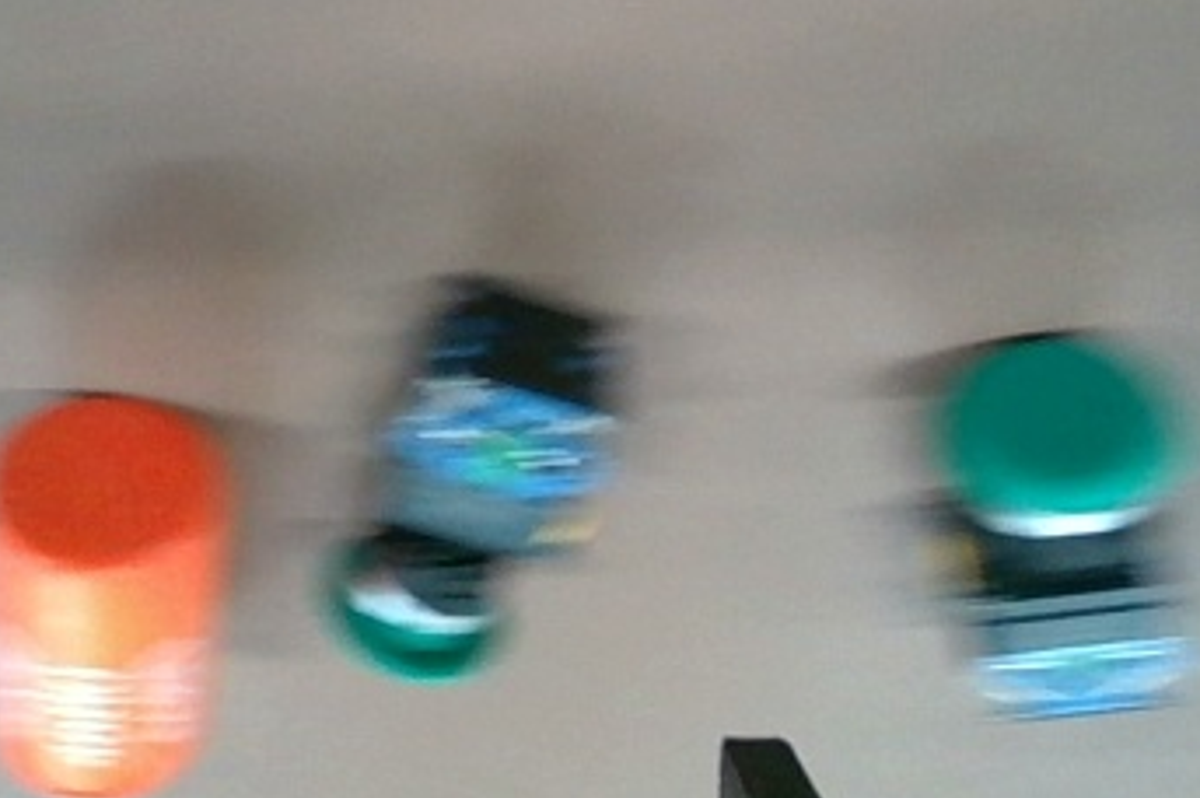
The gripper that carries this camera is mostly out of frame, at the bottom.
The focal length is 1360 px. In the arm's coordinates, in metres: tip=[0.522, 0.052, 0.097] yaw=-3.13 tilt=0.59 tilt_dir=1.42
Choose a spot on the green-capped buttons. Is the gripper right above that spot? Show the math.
Green-capped buttons: at (474, 460)
Going straight down, the gripper lands at: (415, 242)
Offset right in the picture ≈ 0.013 m
Offset up in the picture ≈ -0.025 m
Picture right, in the arm's axes = (cos(yaw), sin(yaw)) = (cos(-3.13), sin(-3.13)) = (-1.000, -0.012)
Picture up, in the arm's axes = (-sin(yaw), cos(yaw)) = (0.012, -1.000)
Move = offset right * picture right + offset up * picture up = 0.013 * (-1.000, -0.012) + (-0.025) * (0.012, -1.000) = (-0.013, 0.025) m
New position = tip + move = (0.522, 0.052) + (-0.013, 0.025) = (0.509, 0.077) m
Length of the move = sqrt((-0.013)^2 + 0.025^2) = 0.028 m
Lined up (within 0.02 m)? 0.028 >= 0.02, so no
